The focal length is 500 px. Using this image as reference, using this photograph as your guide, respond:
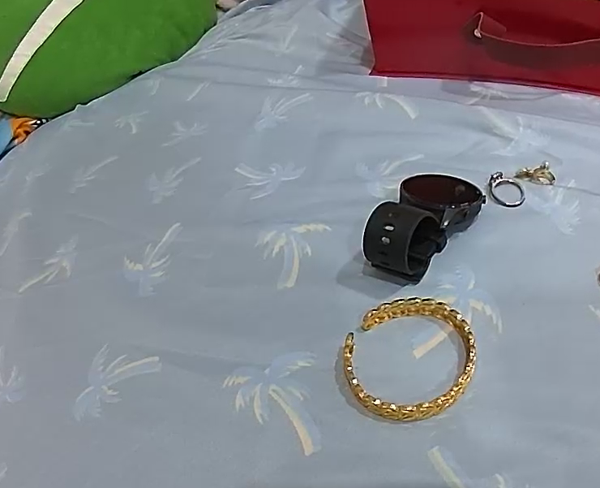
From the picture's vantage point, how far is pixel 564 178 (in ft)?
0.919

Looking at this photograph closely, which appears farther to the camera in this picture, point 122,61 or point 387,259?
point 122,61

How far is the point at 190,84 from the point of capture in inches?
19.91

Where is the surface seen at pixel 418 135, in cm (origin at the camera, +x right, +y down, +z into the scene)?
(7.9, -7.8, 33.7)

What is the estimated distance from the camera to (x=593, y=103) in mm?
354

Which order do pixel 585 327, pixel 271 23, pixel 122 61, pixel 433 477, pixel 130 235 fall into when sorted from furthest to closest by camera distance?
pixel 122 61
pixel 271 23
pixel 130 235
pixel 585 327
pixel 433 477

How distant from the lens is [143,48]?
0.605 metres

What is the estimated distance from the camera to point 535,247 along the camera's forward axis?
24.1 centimetres

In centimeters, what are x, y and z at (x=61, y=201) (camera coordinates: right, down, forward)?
(-20.3, -4.5, 39.3)

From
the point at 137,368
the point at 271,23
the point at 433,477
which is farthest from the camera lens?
the point at 271,23

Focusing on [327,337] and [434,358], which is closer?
[434,358]

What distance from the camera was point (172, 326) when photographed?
0.253 metres

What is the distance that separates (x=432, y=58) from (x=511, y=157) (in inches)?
6.10

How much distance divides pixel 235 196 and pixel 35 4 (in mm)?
455

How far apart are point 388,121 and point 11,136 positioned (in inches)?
18.17

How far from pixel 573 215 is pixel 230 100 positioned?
0.314 meters

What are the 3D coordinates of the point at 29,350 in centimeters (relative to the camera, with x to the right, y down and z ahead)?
(-16.6, 5.4, 26.7)

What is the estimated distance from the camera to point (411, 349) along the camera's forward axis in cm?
21.0

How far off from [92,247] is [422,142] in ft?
0.773

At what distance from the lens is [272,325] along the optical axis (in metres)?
0.238

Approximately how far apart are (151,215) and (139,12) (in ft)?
1.319

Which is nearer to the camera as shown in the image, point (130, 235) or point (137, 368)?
point (137, 368)

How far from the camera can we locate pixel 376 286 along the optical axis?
0.242 m
